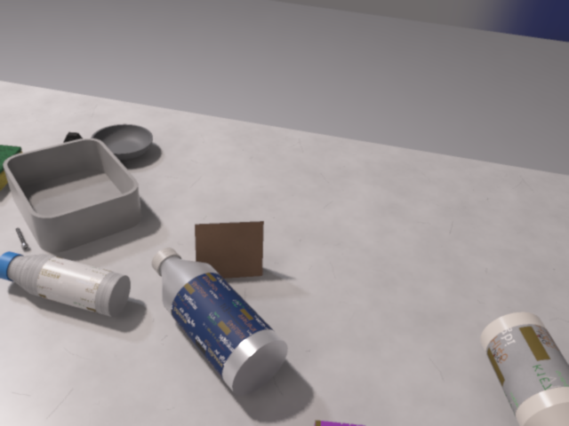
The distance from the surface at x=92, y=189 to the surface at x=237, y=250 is 0.253 meters.
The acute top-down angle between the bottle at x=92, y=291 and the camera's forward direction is 78°.
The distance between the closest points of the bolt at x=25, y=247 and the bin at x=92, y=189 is 0.010 meters.
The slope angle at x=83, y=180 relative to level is 0°.
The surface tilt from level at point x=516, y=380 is 67°.
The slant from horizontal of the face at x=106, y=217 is 90°.
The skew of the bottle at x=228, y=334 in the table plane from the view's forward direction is 43°.
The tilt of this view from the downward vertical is 53°.
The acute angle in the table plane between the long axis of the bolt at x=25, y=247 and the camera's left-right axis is 55°.
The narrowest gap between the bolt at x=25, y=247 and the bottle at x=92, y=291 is 0.036 meters.
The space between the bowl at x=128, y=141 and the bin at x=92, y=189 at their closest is 0.012 meters.
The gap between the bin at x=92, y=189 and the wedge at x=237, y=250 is 0.113 meters.
